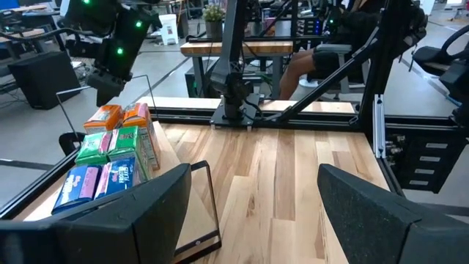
Is the strip of image to the left of the green cereal box located at (126, 146) wider than the strip to its right? no
Suppose the green cereal box located at (126, 146) gets flicked horizontally so it leaves the picture as soon as possible. Does it go right or left? left
Which thirds line could the orange box located at (105, 121) reach without crossing the centre of the frame: left or right? left
